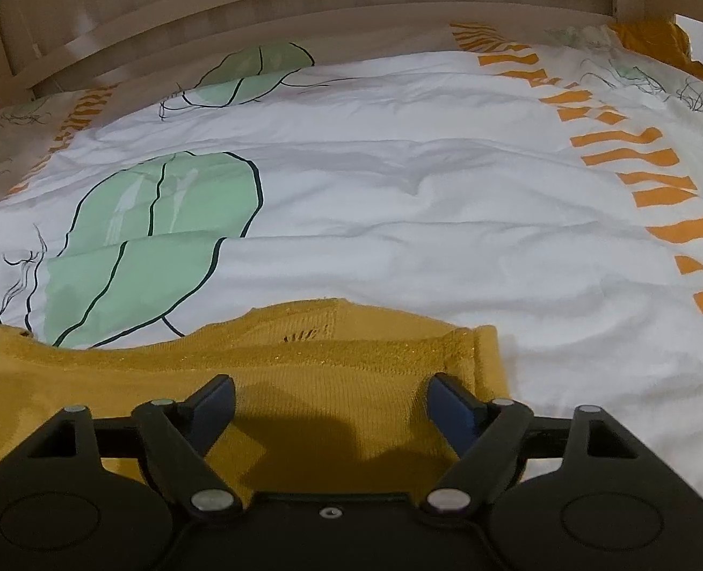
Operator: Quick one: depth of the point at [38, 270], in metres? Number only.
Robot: 0.293
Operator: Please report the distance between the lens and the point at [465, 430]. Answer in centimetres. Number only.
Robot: 9.7
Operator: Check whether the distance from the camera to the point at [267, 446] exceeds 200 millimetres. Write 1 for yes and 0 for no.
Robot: 0
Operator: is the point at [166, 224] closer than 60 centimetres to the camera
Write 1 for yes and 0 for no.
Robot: 1
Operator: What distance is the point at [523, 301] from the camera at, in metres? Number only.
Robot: 0.177
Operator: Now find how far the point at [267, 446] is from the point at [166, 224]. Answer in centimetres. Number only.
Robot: 20.8
